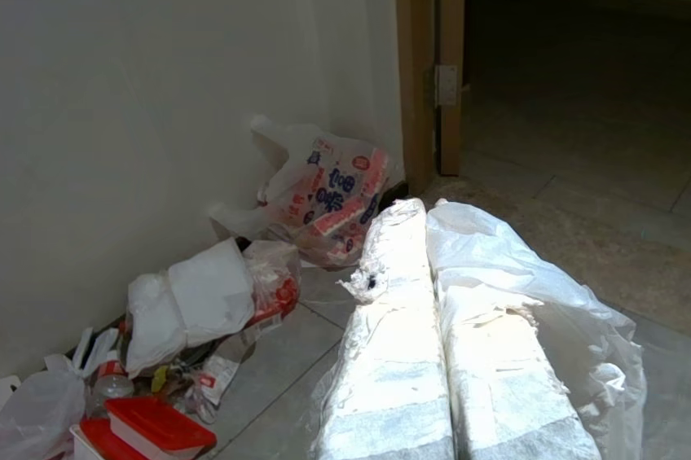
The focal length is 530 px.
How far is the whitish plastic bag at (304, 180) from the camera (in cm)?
114.7
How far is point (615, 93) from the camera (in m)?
1.788
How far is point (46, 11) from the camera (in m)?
0.751
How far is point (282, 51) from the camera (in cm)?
110.4
